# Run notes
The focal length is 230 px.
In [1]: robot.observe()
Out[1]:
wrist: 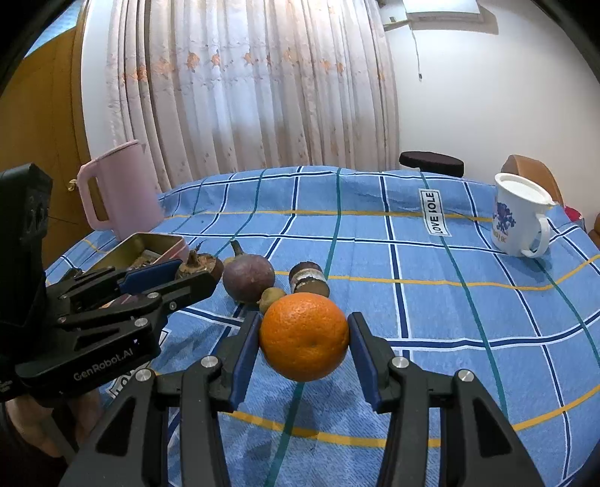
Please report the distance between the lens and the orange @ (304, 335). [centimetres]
10.0 cm
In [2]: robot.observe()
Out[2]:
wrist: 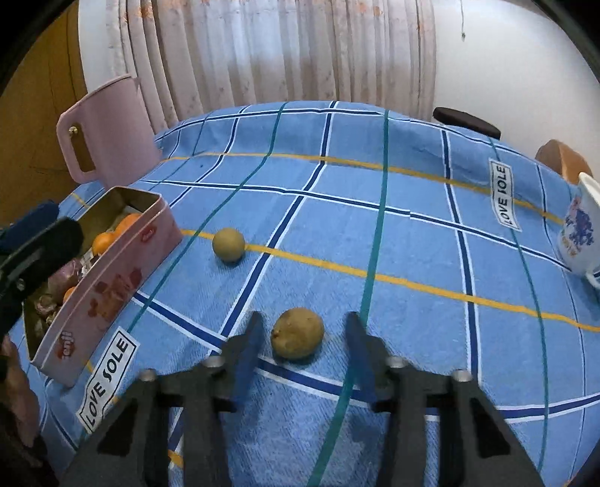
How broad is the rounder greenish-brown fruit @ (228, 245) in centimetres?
2.6 cm
